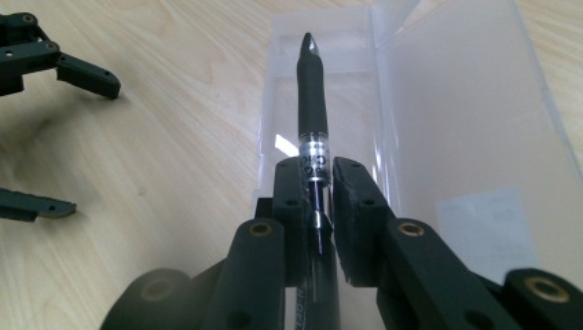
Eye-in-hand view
> How far does the camera sit from point x=399, y=263? (in centimetres) Leave out the unit.
6.3
> From where the camera is, is the black pen @ x=312, y=88 the more distant one compared to point x=113, y=112? Return a boolean.
False
> What's the range from the camera to point x=47, y=202? (in centimetres) Leave out the unit.
17.6
> How far from the camera would you say point x=182, y=245 is? (in centimetres) Leave out the unit.
17.9
> Give the depth of point x=316, y=32 relative to the camera. (in centimetres) Leave out the unit.
23.4
> From this vantage point, how far off is point x=264, y=249? (in centimetres) Leave out the unit.
6.3
> Depth estimate for point x=249, y=176, please. (in centimetres) Leave out the unit.
19.1
